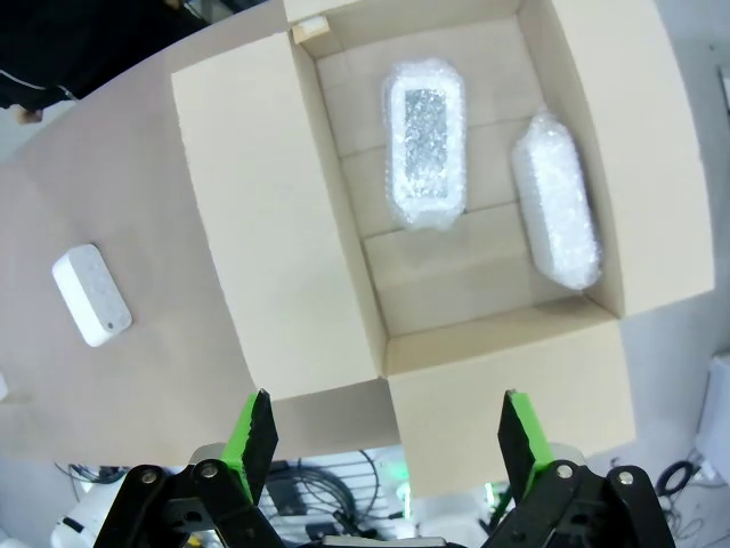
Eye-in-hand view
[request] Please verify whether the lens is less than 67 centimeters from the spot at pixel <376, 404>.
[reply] Yes.
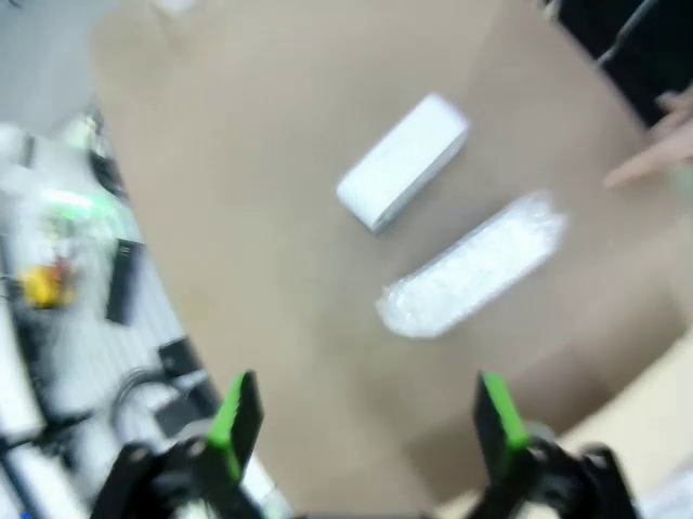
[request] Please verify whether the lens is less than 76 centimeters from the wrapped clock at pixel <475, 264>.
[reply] Yes.
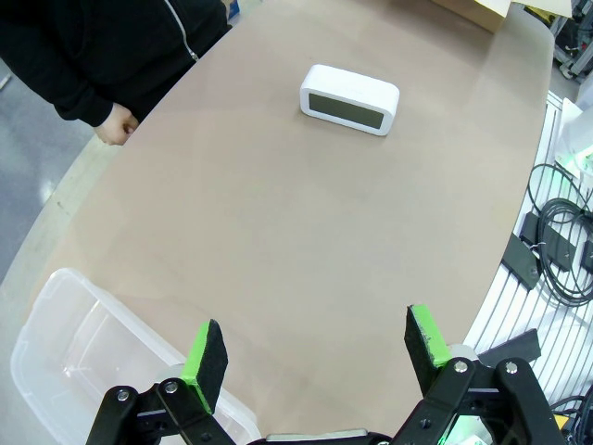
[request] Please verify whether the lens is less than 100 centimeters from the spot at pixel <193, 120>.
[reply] Yes.
